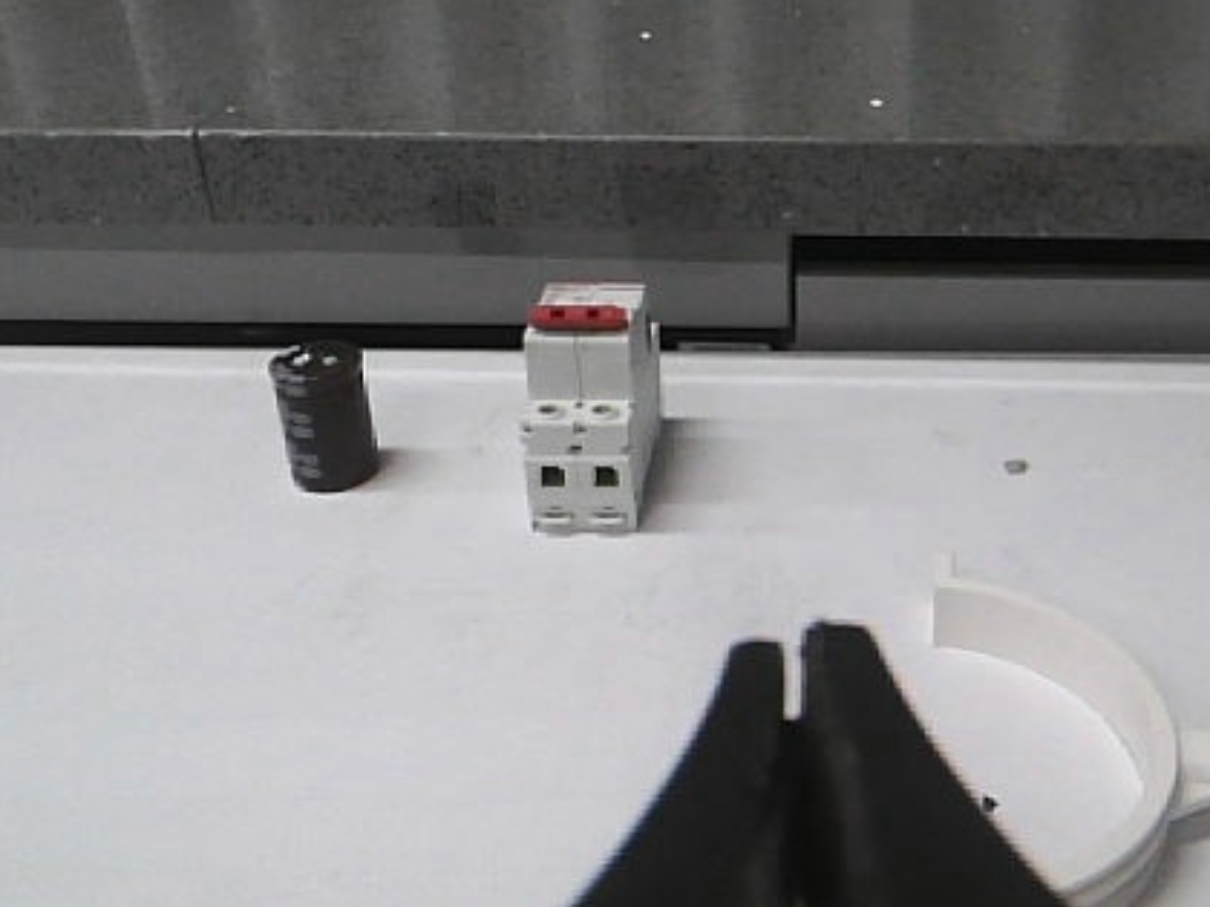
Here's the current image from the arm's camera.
Camera distance of the black cylinder? (in cm)
=> Roughly 48.4 cm.
The white breaker is how far from the camera? (in cm)
=> Roughly 46.0 cm.
Which thing is bigger actually, the white breaker or the black cylinder?
=> The white breaker.
